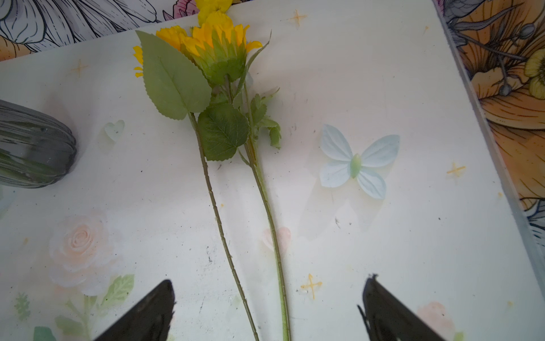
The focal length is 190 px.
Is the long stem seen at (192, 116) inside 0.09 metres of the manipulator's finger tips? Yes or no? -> no
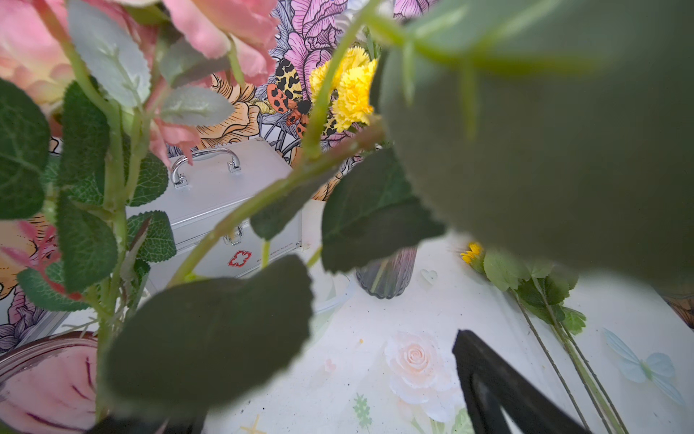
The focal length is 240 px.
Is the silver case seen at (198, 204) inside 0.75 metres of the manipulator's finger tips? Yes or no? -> yes
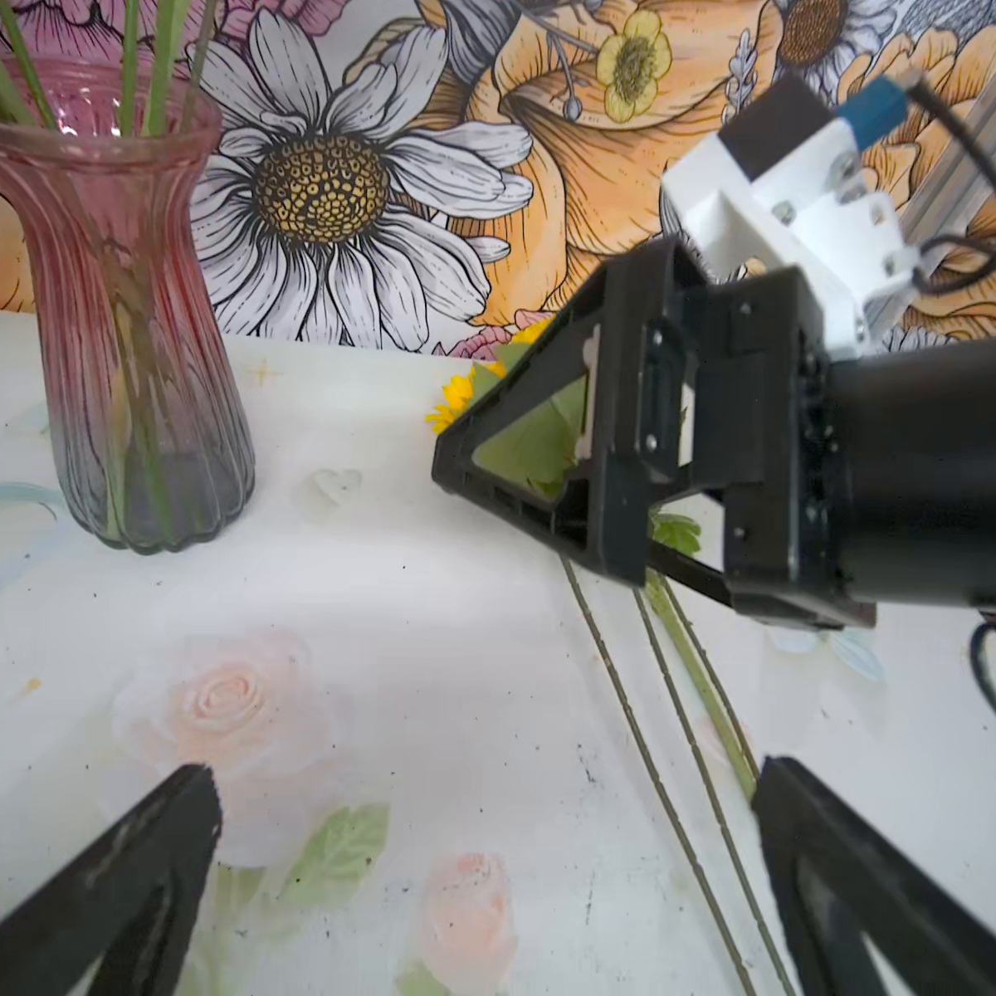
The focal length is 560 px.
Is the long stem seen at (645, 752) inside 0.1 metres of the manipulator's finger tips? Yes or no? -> no
